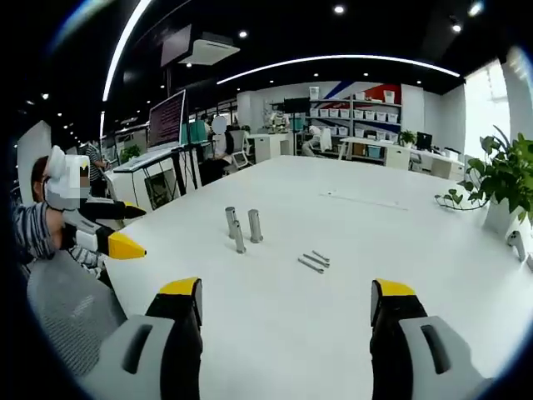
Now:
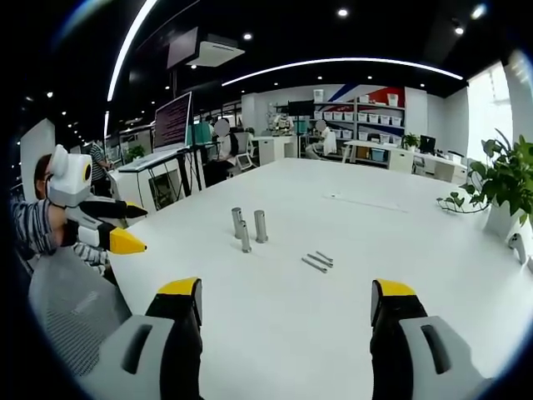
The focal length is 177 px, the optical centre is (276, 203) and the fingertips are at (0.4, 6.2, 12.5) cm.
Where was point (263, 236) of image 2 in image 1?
[258, 236]
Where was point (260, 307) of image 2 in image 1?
[255, 308]
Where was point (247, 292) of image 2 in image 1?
[243, 293]
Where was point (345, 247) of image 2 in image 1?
[341, 246]
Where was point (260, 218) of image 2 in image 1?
[254, 218]
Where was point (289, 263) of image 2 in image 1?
[285, 264]
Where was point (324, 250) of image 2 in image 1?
[320, 250]
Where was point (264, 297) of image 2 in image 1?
[260, 299]
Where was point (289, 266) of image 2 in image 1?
[285, 266]
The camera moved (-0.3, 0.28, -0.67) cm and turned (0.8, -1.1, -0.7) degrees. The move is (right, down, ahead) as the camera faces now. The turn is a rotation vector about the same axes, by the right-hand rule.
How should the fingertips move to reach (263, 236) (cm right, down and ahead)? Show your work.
Match in image 1: (258, 236)
Lens distortion: small
With the camera's turn undone = (258, 236) rotated by (-0.8, 1.1, 0.7) degrees = (261, 238)
Disparity in x = 261 - 263 = -2 px, too small to triangulate
Depth: about 34.7 cm
Right of the camera: about -2.7 cm
Down from the camera: about 6.5 cm
From the fingertips = (right, down, depth) - fingertips = (-2.7, 6.5, 34.7) - (0.4, 6.2, 12.5) = (-3.1, 0.3, 22.2) cm
Would the fingertips close on that exact spot? no
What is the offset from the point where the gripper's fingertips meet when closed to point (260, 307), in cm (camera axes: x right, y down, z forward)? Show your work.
Match in image 1: (255, 308)
Lens distortion: too large to triangulate
Depth: about 21.0 cm
Right of the camera: about -2.3 cm
Down from the camera: about 14.1 cm
From the fingertips = (right, down, depth) - fingertips = (-2.3, 14.1, 21.0) - (0.4, 6.2, 12.5) = (-2.7, 7.9, 8.5) cm
Would the fingertips close on that exact spot? no
